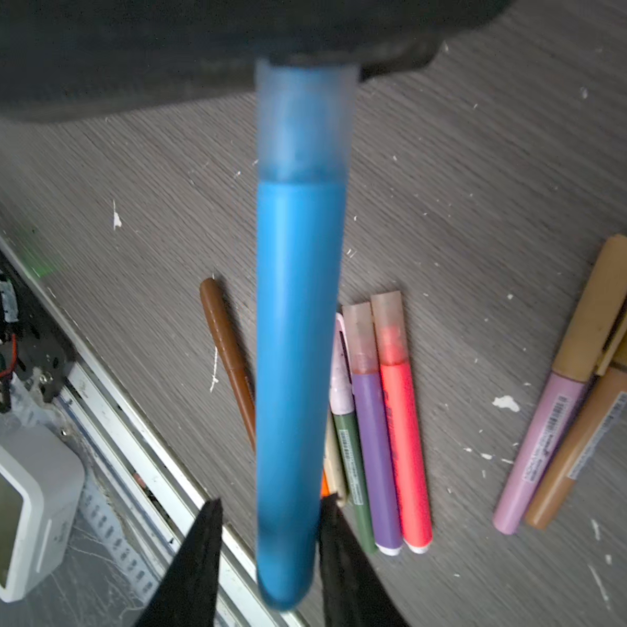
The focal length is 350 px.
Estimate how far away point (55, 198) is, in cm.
30.1
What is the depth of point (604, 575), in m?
0.166
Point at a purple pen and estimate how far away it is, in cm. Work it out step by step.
Location: (362, 347)
Opposite edges: (355, 305), (391, 555)
Size in pixels = √((391 − 355)² + (555 − 305)²) = 253 px
True size ≈ 13.0 cm
Distance = focal length × true size ÷ size in pixels = 350 × 13.0 ÷ 253 = 18.0 cm
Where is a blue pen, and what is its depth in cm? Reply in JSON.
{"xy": [310, 138], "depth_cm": 5.2}
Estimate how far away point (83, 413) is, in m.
0.318
